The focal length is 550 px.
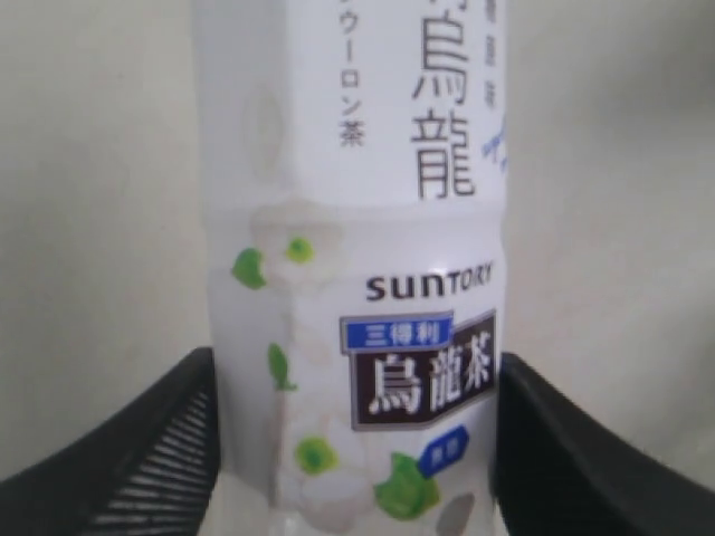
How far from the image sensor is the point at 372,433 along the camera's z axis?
0.092m

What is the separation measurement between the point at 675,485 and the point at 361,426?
4.5 centimetres

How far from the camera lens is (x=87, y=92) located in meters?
0.218

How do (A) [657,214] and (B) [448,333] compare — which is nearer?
(B) [448,333]

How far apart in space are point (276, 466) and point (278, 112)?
0.060m

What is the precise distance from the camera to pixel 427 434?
0.308ft

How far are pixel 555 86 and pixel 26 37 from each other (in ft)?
0.678

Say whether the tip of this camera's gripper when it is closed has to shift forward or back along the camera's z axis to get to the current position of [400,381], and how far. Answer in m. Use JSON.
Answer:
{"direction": "back", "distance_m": 0.028}

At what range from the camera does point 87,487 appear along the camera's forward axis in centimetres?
6.7

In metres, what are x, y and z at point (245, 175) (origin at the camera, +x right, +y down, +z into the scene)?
(-0.019, -0.011, 0.093)

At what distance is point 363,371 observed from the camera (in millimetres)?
91

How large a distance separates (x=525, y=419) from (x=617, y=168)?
151mm

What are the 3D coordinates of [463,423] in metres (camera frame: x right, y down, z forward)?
(0.019, 0.032, 0.099)

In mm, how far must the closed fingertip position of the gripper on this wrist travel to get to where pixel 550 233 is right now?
127

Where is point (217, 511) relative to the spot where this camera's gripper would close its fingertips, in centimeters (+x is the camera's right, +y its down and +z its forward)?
(-5.8, 7.8, 10.7)

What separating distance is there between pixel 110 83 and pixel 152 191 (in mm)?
45

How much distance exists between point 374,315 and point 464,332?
17 mm

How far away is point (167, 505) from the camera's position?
0.085 metres

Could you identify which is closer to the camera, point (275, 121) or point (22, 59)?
point (275, 121)

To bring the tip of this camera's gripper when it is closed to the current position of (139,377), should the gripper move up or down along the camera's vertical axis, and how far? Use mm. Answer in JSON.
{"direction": "down", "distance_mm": 23}

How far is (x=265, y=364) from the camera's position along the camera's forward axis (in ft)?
0.310

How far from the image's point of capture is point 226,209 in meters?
0.096

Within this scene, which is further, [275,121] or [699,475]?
[699,475]

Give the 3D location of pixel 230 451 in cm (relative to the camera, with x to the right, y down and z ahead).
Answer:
(-2.3, 3.9, 10.4)

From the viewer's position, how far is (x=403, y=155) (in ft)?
0.297
